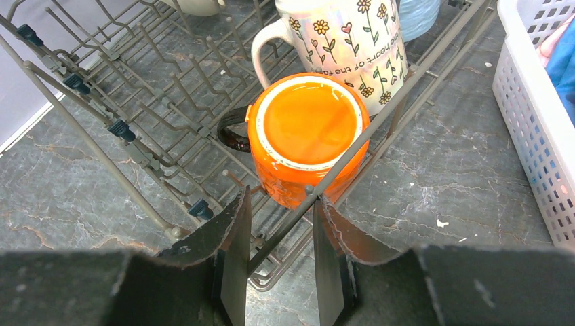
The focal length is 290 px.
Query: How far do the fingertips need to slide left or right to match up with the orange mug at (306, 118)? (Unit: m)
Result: For the orange mug at (306, 118): 0.015 meters right.
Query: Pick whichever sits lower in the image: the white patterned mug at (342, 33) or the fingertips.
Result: In the image, the fingertips appear lower than the white patterned mug at (342, 33).
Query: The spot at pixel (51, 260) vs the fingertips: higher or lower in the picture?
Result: In the picture, the spot at pixel (51, 260) appears lower than the fingertips.
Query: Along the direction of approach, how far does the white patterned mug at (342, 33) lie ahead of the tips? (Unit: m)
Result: About 0.128 meters along the axis.
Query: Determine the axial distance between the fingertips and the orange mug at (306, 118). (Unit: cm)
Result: 6.9 centimeters ahead.
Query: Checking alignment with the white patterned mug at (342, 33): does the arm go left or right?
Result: The white patterned mug at (342, 33)? right.
